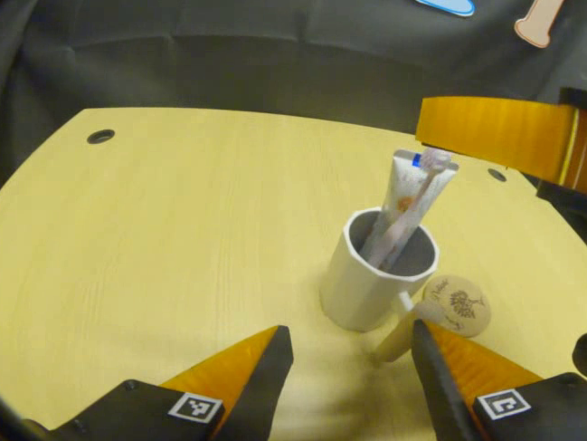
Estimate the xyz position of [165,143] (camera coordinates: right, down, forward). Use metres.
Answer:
(-0.243, -0.156, 0.485)

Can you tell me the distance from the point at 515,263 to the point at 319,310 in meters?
0.343

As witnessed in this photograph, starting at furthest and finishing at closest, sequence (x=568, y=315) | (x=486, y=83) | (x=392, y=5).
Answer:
1. (x=486, y=83)
2. (x=392, y=5)
3. (x=568, y=315)

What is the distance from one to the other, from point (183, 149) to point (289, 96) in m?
0.287

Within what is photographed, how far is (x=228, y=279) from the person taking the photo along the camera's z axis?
0.981 ft

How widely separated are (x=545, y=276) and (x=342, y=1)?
2.363ft

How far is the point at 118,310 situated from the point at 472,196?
621 millimetres

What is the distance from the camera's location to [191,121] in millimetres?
566

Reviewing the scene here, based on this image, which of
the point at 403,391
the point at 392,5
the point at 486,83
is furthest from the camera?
the point at 486,83

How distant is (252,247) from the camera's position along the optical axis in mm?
335

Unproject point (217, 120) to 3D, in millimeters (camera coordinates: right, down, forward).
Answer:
(-172, -238, 579)

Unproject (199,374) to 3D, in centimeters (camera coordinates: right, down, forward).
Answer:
(-4.3, 7.2, 10.1)

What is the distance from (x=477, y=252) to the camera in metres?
0.379

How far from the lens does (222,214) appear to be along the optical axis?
0.369 meters

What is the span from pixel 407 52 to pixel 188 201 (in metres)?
0.558

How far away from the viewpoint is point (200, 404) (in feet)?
0.239

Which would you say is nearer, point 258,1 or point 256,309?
point 256,309

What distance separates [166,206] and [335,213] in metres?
0.234

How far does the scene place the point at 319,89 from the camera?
0.588 meters

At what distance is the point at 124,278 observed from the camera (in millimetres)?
274

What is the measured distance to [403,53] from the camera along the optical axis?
1.655ft

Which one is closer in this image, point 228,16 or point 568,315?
point 568,315

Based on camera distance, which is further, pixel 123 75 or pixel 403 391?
pixel 123 75
